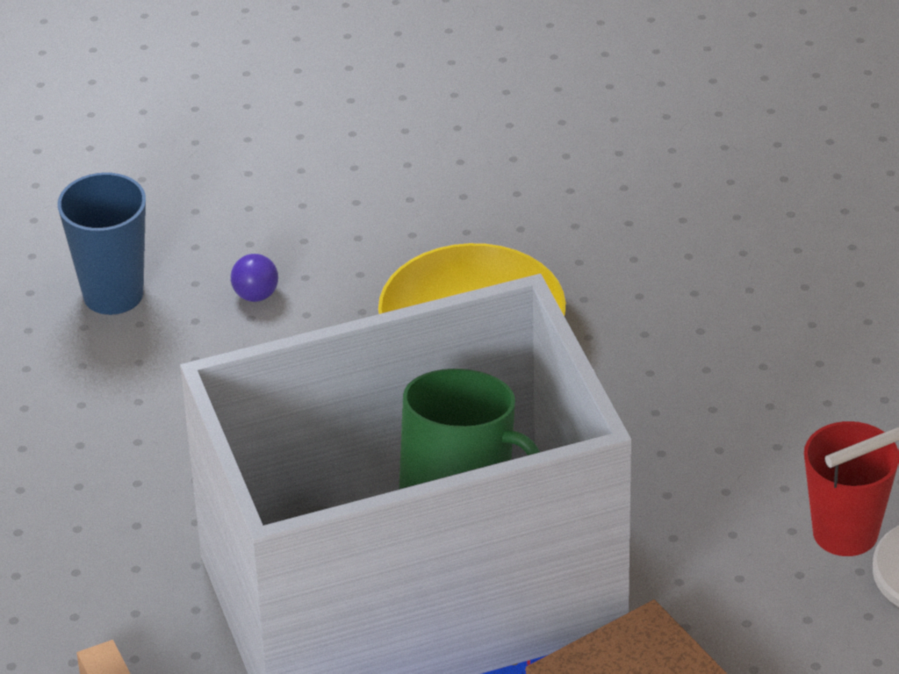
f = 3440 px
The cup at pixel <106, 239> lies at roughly 2.98 m from the camera.
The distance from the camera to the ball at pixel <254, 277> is 3.03 m.
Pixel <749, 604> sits 2.79 m from the camera.
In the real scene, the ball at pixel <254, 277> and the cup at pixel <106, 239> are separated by 0.14 m, point to point.
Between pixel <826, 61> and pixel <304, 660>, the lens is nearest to pixel <304, 660>.
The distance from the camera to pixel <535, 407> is 2.84 m.
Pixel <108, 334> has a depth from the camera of 3.04 m.
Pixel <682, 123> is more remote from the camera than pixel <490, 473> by 0.64 m.
